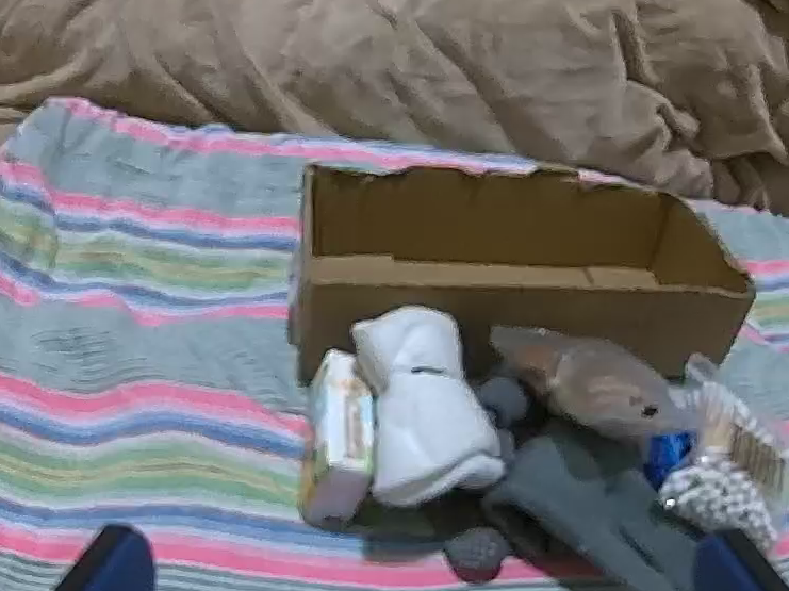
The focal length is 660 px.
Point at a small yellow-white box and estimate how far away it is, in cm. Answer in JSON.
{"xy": [337, 449], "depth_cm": 25.6}
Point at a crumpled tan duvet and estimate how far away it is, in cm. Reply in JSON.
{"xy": [425, 16], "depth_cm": 51.5}
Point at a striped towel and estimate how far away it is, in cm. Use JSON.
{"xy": [105, 410], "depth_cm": 31.0}
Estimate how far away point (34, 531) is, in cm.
26.6
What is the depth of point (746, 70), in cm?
50.3
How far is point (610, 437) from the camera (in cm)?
29.0
